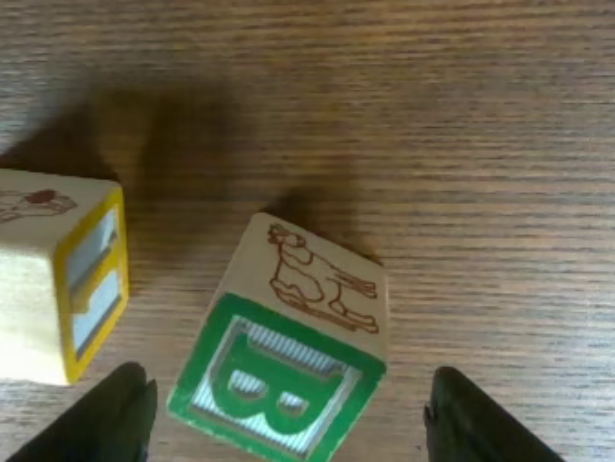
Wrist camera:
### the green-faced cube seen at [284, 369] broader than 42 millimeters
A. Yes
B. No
B

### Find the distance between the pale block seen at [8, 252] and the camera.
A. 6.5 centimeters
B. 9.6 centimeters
B

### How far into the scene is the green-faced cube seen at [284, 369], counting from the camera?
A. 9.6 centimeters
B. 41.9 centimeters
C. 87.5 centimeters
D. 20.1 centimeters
A

